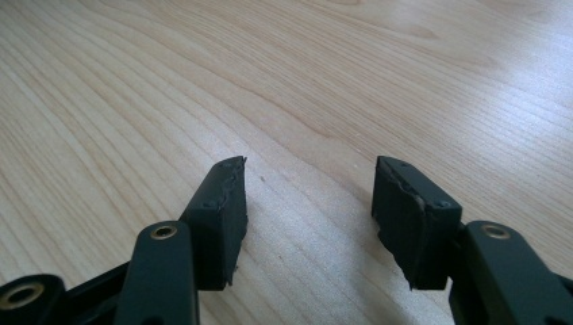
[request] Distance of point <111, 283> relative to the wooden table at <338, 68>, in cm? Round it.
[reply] Best guess: 16 cm.
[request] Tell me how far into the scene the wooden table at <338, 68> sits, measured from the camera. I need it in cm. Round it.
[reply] About 18 cm from the camera.
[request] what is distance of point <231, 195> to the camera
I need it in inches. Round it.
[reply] It's 3 in away.
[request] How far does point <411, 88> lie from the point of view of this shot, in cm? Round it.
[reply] I'd say 17 cm.
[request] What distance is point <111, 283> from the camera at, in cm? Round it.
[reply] 6 cm, roughly.
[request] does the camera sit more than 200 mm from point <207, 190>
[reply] No
